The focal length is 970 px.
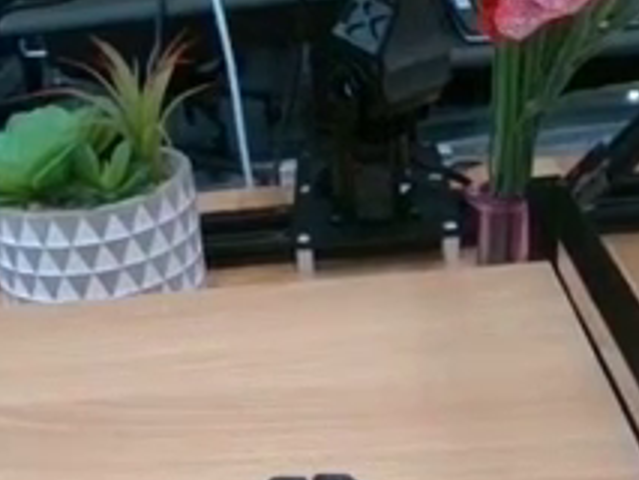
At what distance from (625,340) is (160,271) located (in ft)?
1.179

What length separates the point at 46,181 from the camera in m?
0.560

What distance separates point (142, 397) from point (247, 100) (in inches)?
31.72

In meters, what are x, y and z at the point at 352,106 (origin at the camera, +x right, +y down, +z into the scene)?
(0.020, -0.093, 0.712)

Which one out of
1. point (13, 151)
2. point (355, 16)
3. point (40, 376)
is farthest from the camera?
point (355, 16)

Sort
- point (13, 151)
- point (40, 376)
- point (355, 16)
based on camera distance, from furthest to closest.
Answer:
point (355, 16)
point (13, 151)
point (40, 376)

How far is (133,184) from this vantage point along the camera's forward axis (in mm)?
571

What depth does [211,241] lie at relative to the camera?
77.3 centimetres

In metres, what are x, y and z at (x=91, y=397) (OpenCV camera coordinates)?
(-0.075, 0.052, 0.310)

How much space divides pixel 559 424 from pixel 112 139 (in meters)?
0.377

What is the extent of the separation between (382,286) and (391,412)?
0.278 ft

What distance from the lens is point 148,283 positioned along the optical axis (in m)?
0.571

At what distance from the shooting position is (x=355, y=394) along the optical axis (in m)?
0.301

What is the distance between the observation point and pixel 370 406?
293mm

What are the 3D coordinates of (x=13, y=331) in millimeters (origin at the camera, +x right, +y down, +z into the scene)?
(-117, 35, 359)

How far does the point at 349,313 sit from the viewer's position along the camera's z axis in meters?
0.350

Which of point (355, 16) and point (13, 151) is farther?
point (355, 16)

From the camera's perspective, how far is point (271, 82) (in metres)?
1.089

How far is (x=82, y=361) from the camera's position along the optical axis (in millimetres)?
332

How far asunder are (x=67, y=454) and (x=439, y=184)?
542mm

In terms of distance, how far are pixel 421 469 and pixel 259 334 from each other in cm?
9.7
